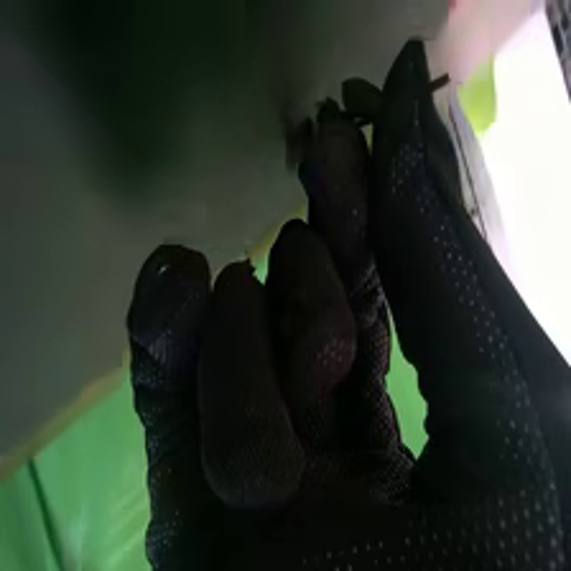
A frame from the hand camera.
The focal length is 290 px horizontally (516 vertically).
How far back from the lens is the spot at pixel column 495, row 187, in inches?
approximately 95.4 in
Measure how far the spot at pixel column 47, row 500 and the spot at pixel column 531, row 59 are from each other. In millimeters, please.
approximately 3887 mm
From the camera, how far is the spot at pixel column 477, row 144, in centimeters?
approximately 251.3 cm
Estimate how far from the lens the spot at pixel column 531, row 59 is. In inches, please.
approximately 104.1 in
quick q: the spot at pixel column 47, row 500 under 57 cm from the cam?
nope
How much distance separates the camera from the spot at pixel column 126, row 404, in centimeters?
approximately 116.7 cm
